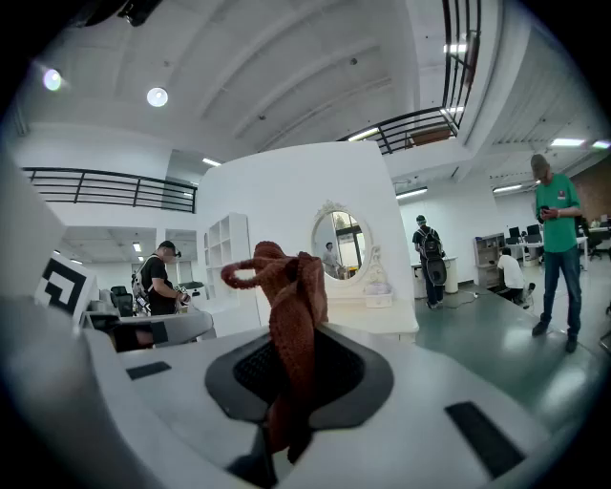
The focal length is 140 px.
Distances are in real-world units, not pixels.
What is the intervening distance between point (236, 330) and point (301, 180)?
5.820 ft

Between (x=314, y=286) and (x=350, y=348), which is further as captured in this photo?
(x=314, y=286)

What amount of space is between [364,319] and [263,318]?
1311mm

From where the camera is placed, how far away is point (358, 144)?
1.039 meters

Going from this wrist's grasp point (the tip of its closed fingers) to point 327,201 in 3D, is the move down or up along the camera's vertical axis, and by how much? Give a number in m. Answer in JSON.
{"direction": "up", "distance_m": 0.424}

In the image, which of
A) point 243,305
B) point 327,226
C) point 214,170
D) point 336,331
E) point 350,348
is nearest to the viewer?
point 350,348

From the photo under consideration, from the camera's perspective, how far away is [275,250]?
113 millimetres

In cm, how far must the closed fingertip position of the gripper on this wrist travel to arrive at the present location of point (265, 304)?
167.3

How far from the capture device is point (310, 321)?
89 mm

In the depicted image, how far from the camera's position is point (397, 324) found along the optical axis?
58.2 cm

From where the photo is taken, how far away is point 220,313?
134.8 centimetres

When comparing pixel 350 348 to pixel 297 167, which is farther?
pixel 297 167

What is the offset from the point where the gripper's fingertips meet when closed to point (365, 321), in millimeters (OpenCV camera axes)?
(333, 354, 603)

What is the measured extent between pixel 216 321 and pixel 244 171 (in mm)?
2018

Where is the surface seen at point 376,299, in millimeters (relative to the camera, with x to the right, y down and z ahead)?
(448, 330, 833)

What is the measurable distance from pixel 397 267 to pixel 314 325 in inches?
39.44

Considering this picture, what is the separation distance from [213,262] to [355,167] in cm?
209.8

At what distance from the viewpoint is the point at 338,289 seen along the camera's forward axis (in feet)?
3.598

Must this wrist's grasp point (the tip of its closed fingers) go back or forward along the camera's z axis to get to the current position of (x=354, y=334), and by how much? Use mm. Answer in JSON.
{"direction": "back", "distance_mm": 31}

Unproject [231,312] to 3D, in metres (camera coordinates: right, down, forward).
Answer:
(-0.834, 0.738, 1.442)

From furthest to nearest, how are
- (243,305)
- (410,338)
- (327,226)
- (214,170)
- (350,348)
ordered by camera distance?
(214,170) > (243,305) > (327,226) > (410,338) > (350,348)

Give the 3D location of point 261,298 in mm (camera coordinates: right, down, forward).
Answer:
(-534, 614, 1638)

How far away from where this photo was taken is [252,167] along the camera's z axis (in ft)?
5.938

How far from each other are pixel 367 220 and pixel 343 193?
294 millimetres

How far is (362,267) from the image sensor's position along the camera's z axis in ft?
3.251

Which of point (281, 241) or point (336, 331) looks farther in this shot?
point (281, 241)

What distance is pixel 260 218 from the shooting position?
1.642 m
